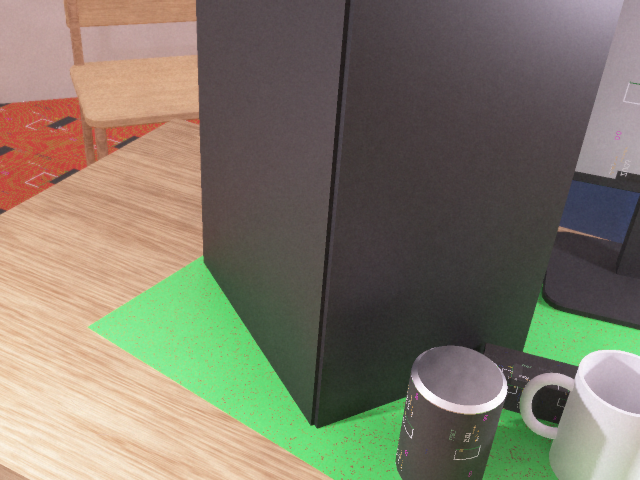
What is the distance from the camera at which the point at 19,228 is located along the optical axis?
2.906 ft

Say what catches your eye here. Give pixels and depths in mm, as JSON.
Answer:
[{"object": "can", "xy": [450, 415], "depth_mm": 530}]

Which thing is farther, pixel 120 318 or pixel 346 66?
pixel 120 318

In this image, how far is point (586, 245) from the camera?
91.6cm

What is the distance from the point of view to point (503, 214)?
612 millimetres

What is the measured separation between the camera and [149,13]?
2.08 metres

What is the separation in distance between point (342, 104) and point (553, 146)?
0.704ft

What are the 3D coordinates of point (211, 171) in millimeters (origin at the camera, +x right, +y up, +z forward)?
(-113, 71, 750)

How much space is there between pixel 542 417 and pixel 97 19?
5.866 feet

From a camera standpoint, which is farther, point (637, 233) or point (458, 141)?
point (637, 233)

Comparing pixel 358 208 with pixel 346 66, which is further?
pixel 358 208

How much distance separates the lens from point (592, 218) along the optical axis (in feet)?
3.89

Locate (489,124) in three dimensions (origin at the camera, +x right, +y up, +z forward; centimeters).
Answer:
(12.9, 8.8, 54.9)

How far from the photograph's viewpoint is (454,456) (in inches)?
21.71

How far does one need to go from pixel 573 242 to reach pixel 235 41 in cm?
52.9

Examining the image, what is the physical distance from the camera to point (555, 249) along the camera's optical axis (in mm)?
903

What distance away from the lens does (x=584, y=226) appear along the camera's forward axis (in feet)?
3.93

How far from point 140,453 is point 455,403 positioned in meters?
0.27
